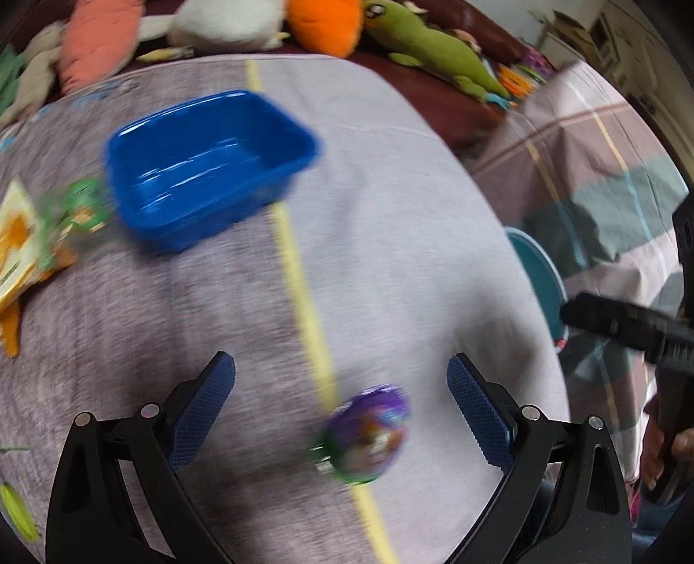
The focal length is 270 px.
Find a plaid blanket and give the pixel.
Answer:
(588, 150)

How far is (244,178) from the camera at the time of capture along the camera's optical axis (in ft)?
0.69

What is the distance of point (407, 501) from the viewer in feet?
0.45

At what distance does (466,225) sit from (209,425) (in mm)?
287

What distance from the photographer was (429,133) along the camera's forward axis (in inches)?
13.57

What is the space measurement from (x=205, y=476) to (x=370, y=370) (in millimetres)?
127

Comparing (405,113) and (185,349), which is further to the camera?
(405,113)

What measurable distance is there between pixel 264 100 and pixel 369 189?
5.07 inches

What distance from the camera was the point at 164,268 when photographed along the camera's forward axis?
0.16m

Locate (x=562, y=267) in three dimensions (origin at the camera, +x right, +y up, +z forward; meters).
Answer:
(0.453, 0.030, 0.436)

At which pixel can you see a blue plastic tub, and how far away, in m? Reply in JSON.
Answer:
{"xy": [206, 163], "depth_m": 0.204}

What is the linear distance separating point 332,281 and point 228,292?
0.238ft

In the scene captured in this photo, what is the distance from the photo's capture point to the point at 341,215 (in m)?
0.22

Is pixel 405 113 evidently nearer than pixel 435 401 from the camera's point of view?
No

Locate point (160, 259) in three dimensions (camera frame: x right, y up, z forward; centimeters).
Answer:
(-13.2, 1.6, 15.8)

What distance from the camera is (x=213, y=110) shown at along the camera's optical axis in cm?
18.1

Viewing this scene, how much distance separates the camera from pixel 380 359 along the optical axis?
17.7 centimetres

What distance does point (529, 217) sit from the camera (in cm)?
47.3

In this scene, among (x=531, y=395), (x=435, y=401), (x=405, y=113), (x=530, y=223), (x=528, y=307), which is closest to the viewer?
(x=435, y=401)
